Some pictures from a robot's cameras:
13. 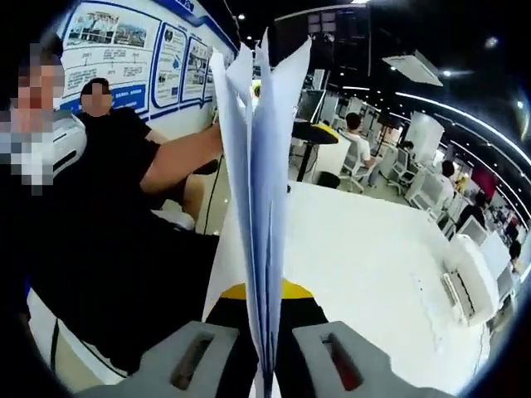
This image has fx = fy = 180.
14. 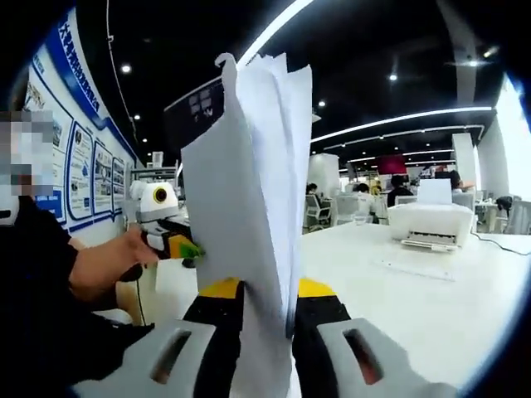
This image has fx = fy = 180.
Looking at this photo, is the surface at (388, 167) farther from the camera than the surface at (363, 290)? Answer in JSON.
{"result": true}
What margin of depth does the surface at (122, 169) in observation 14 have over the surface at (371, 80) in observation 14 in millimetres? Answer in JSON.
{"result_mm": 1065}
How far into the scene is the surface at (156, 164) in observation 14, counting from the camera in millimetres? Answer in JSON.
{"result_mm": 4110}
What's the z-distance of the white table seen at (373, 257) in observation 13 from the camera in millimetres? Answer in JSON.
{"result_mm": 415}
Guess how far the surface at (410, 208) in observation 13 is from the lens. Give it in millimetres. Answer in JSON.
{"result_mm": 743}
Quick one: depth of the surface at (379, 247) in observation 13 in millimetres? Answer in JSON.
{"result_mm": 453}
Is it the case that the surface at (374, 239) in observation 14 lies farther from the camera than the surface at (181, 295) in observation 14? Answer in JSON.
{"result": true}
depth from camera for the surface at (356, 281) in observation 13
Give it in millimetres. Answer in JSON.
{"result_mm": 343}
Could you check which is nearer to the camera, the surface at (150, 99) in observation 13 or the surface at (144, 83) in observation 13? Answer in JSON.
{"result": "surface at (144, 83) in observation 13"}
